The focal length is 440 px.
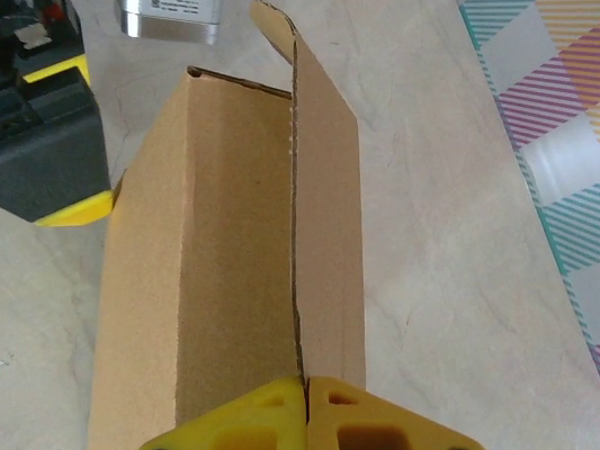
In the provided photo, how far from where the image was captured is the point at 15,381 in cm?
21.8

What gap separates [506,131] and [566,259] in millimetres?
179

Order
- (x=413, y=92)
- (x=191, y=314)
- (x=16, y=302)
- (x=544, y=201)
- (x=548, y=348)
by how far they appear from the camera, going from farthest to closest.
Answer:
(x=544, y=201) → (x=413, y=92) → (x=548, y=348) → (x=16, y=302) → (x=191, y=314)

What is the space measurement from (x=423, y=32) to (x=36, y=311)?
21.15 inches

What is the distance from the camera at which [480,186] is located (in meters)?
0.495

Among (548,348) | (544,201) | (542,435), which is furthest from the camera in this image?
(544,201)

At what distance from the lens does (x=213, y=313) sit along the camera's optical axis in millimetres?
101

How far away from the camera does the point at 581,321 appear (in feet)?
1.676

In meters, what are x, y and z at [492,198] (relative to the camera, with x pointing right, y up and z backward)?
(0.217, 0.030, -0.497)

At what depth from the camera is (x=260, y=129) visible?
0.120 m

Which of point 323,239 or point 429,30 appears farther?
point 429,30

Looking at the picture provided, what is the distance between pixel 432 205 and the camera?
0.439 metres

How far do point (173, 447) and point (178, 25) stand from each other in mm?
183

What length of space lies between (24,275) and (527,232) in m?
0.492

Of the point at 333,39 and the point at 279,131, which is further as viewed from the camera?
the point at 333,39

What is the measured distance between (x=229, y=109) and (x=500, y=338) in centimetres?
38.7

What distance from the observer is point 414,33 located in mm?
557

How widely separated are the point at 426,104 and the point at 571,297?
0.947 feet

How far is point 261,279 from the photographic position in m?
0.111

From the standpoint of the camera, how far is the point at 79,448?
0.220 m

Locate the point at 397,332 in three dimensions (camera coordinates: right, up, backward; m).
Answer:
(0.079, -0.086, -0.353)

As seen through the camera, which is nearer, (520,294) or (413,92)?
(520,294)

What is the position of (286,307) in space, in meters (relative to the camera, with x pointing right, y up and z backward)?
(-0.003, -0.021, -0.113)
